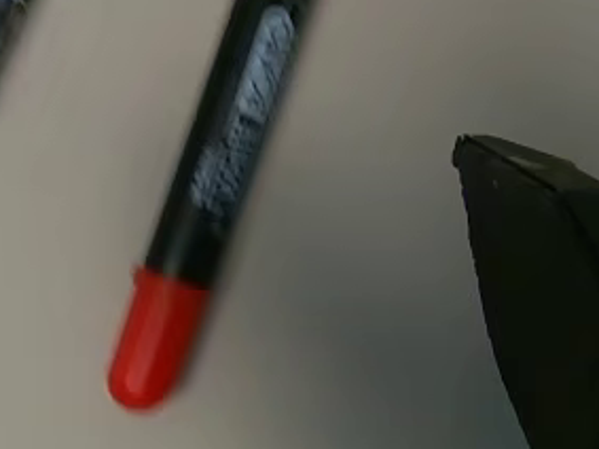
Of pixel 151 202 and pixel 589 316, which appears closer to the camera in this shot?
pixel 589 316

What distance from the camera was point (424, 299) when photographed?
0.213 m

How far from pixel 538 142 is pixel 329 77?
0.053 metres

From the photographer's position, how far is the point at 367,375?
0.210 metres

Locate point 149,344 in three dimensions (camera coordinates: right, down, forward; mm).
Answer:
(-36, 28, 201)

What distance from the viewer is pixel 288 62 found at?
0.212m

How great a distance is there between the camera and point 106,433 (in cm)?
20.5

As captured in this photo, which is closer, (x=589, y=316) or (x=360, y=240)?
(x=589, y=316)

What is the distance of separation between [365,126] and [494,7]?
1.73 inches

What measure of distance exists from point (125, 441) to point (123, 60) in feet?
0.312

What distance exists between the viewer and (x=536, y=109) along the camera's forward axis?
0.707 feet

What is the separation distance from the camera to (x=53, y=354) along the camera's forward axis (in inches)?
8.09

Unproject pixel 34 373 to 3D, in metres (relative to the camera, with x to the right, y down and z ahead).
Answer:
(-0.065, 0.037, 0.205)

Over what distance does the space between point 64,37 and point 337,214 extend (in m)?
0.084

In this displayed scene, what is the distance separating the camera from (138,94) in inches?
8.30

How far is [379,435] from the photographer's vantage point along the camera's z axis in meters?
0.210

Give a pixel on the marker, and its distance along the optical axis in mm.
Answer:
(214, 166), 202 mm
